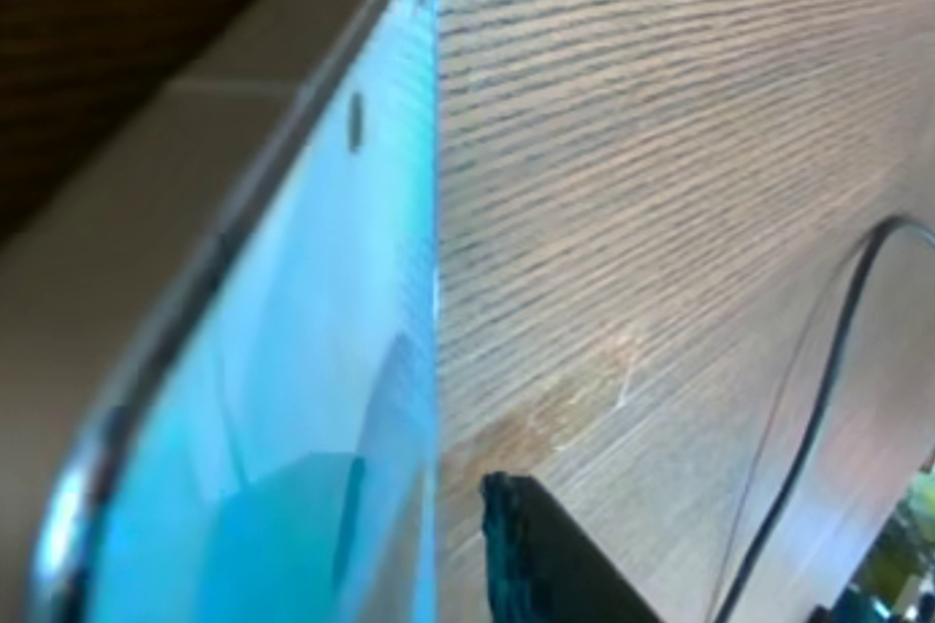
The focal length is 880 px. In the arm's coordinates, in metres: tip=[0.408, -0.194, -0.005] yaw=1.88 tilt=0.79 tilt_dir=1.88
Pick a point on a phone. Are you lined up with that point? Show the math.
Phone: pixel (264, 388)
Going straight down, the gripper lands at: (391, 513)
Error right in the picture: about -0.023 m
Error up in the picture: about 0.035 m
Picture right, in the arm's axes = (cos(yaw), sin(yaw)) = (cos(1.88), sin(1.88)) = (-0.304, 0.953)
Picture up, in the arm's axes = (-sin(yaw), cos(yaw)) = (-0.953, -0.304)
Move = error right * picture right + error up * picture up = -0.023 * (-0.304, 0.953) + 0.035 * (-0.953, -0.304) = (-0.026, -0.033) m
Target = tip + move = (0.408, -0.194) + (-0.026, -0.033) = (0.382, -0.227) m
Length of the move = sqrt((-0.026)^2 + (-0.033)^2) = 0.042 m
Lined up (within 0.02 m)? 0.042 >= 0.02, so no
